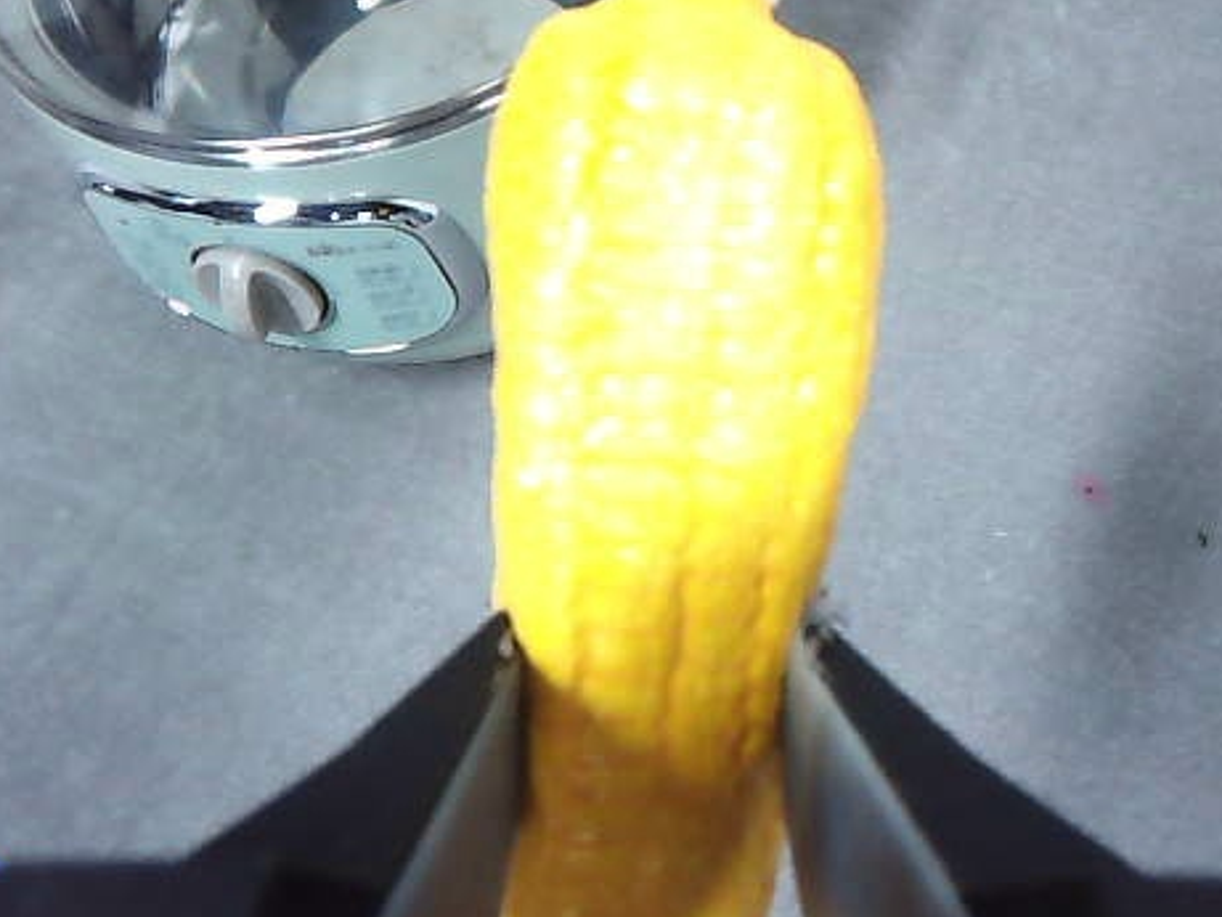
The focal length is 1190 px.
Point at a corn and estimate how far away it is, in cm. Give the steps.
Location: (685, 176)
Edge pixels: (493, 505), (835, 506)
Apparent size = sqrt((835 - 493)^2 + (506 - 505)^2) = 342 px
Actual size: about 3.3 cm
Depth = focal length * actual size / apparent size = 1190 * 3.3 / 342 = 11.5 cm
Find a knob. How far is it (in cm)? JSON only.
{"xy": [261, 295], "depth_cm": 35.9}
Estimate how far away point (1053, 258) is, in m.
0.431
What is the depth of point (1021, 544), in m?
0.389
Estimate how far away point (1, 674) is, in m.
0.405
